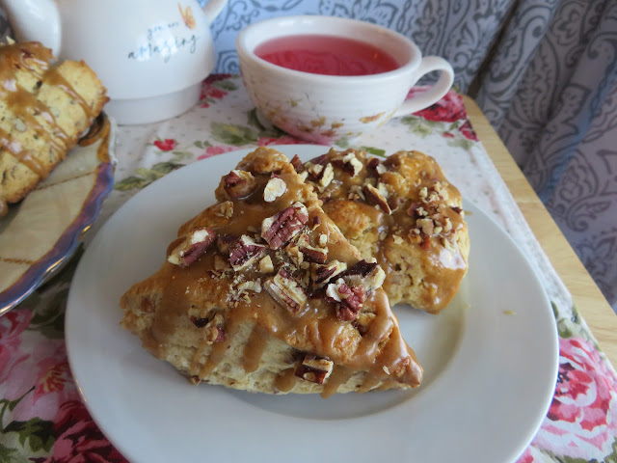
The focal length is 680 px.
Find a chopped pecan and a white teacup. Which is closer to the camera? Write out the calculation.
Chopped pecan: at (192, 247), depth ≈ 25.5 cm
White teacup: at (336, 93), depth ≈ 35.8 cm
Compare the depths: 25.5 < 35.8
Closer: chopped pecan
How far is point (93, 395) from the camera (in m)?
0.244
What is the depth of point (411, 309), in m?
0.299
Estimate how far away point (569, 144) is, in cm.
52.5
